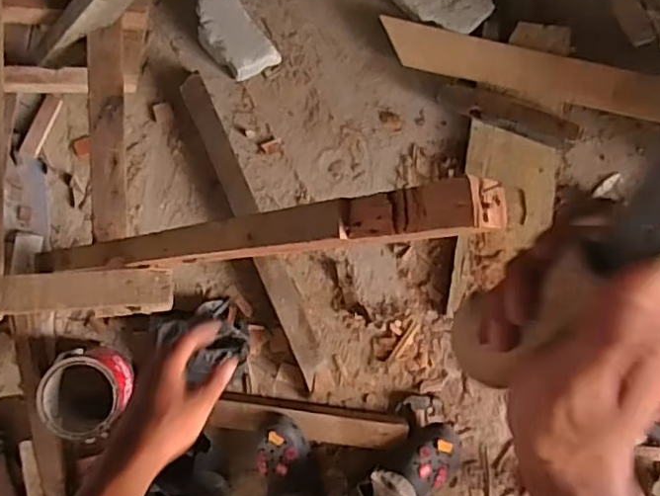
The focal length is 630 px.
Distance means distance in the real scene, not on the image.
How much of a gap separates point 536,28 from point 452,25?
0.614 ft

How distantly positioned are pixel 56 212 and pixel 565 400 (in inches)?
51.42

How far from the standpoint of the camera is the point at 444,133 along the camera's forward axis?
1415mm

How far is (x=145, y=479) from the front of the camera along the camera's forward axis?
49.2 centimetres

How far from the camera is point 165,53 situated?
140.0 cm

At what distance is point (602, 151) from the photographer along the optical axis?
54.24 inches

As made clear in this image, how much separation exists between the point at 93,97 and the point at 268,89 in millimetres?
486

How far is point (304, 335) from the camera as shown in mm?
1283

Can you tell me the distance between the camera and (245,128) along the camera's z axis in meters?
1.387

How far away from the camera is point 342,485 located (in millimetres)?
1338

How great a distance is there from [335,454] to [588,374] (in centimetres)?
116.2

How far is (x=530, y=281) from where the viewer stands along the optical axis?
0.291 m

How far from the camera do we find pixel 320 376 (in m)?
1.310

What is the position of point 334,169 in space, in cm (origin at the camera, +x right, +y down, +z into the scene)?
(0.5, -18.0, 139.2)

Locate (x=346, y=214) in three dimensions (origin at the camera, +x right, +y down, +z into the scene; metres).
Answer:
(0.013, -0.033, 0.575)

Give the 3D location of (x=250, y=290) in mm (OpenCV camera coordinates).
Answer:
(-174, 86, 1340)

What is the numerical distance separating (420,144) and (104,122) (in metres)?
0.711

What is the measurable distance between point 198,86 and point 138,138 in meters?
0.178
